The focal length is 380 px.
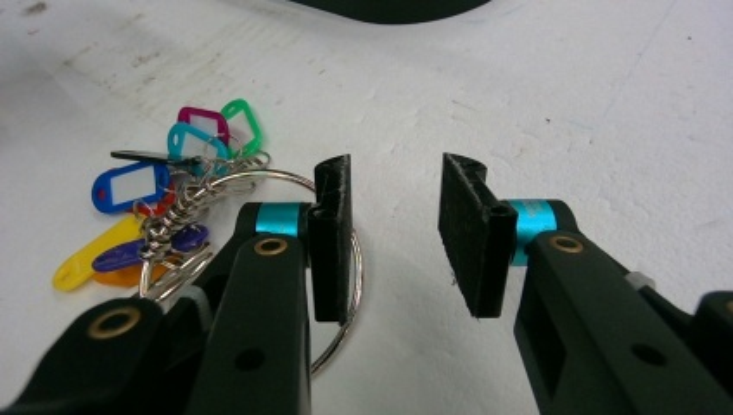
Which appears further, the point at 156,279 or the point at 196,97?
the point at 196,97

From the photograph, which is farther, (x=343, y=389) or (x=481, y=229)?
(x=343, y=389)

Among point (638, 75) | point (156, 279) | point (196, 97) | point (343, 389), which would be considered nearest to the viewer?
point (343, 389)

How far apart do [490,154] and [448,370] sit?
9.5cm

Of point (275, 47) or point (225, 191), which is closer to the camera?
point (225, 191)

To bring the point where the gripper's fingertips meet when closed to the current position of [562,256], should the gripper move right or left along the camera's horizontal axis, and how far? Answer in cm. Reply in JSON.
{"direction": "right", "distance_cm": 2.8}

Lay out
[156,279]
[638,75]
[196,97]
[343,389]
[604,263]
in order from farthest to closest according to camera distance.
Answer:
[196,97] > [638,75] > [156,279] > [343,389] > [604,263]

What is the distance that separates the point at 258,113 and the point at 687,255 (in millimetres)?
206

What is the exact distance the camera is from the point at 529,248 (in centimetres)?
8.0

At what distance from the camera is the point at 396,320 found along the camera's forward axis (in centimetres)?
13.6

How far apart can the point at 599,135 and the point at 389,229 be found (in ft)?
0.333

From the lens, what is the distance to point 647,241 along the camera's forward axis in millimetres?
135

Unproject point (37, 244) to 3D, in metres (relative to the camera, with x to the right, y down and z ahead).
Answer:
(-0.167, 0.019, 0.189)

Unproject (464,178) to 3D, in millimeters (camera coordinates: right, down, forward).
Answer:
(24, -7, 94)

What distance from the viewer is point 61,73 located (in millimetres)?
288

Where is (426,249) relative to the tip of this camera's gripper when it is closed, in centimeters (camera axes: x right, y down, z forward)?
(1.5, 1.0, 3.7)

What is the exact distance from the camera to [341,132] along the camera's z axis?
19.4 cm

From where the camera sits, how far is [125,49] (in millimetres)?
290

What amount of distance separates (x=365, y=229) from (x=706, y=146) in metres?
0.143

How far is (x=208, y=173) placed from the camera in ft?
0.570

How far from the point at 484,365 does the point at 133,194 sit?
0.176 metres

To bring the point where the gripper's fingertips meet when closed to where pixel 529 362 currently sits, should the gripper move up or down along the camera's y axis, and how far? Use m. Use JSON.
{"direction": "down", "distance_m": 0.025}

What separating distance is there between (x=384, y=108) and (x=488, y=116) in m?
0.053

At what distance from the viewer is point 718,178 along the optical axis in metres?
0.143

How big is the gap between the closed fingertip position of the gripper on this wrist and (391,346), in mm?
46

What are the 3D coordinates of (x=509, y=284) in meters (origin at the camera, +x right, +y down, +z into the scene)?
(0.048, 0.026, 0.126)

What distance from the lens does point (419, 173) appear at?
0.171 m
